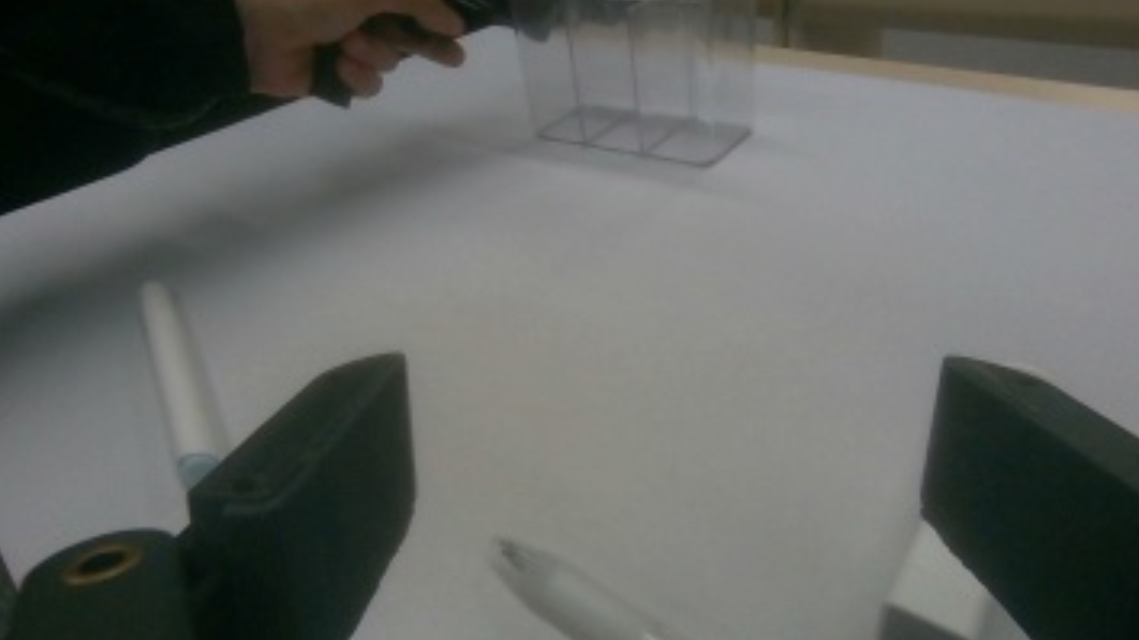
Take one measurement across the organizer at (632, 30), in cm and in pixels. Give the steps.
Real size ≈ 13.6 cm
Edges: (522, 61), (751, 61)
Apparent size = 751 − 522 = 229 px
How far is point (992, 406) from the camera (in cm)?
8.3
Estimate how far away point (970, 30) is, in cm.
154.2
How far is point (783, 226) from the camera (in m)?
0.33
